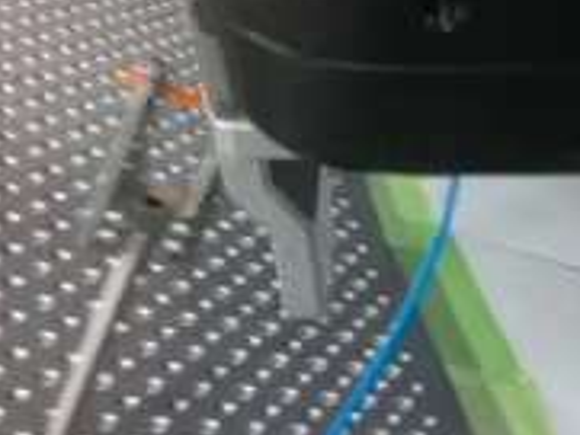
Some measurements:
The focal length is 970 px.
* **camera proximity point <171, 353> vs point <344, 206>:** point <171, 353>
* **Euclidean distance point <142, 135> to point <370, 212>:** 31.1 cm
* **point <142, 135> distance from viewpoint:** 26.8 cm
